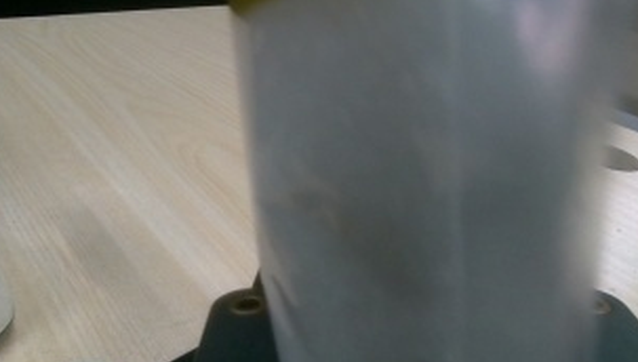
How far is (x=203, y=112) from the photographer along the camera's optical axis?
36.4 centimetres

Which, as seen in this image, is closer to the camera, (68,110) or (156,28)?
(68,110)

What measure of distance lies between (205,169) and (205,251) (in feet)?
0.258

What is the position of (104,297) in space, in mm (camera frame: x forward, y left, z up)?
(197, 90, -50)

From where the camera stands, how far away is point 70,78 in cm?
39.9

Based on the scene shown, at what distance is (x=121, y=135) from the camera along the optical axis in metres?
0.322

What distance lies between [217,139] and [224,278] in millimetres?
140

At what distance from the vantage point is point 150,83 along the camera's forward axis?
1.337 ft

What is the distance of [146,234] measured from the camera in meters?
0.234

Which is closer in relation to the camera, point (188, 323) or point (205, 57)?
point (188, 323)

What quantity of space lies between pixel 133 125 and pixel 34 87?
10.8 cm

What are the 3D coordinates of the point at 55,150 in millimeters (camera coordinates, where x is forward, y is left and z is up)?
(297, 164, 19)

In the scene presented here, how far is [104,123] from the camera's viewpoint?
33.6 centimetres

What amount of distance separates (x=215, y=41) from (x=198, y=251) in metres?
0.363

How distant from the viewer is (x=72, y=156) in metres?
0.292

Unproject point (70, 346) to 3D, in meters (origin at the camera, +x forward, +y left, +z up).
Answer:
(0.175, 0.093, -0.062)

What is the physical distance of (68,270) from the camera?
0.209 m

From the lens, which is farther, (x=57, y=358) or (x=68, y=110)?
(x=68, y=110)

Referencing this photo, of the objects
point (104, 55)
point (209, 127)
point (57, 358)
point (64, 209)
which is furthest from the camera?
point (104, 55)

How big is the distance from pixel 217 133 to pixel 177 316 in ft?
0.563

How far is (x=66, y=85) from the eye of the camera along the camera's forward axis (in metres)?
0.386

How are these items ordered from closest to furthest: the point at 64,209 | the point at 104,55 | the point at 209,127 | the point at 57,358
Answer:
1. the point at 57,358
2. the point at 64,209
3. the point at 209,127
4. the point at 104,55

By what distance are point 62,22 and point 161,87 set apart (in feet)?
0.746
